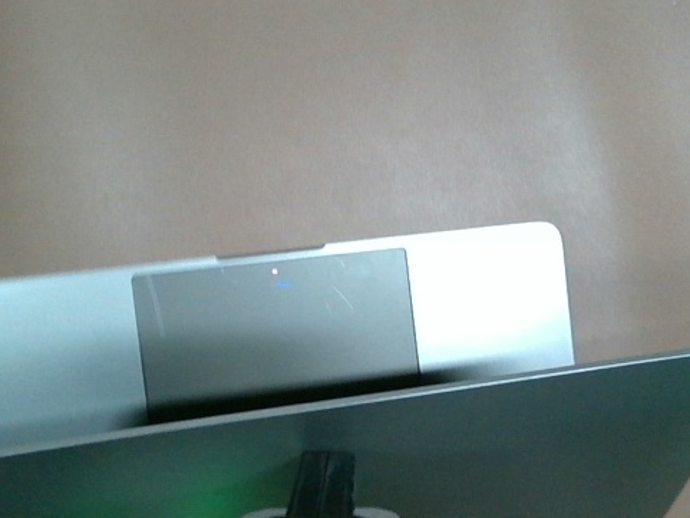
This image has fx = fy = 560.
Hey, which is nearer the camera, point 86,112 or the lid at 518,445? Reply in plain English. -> The lid at 518,445 sits closer.
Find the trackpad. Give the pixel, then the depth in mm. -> 273,327, 276 millimeters
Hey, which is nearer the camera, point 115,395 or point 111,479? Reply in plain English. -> Point 111,479, it seems.
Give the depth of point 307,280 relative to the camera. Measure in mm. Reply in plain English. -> 279 millimeters.
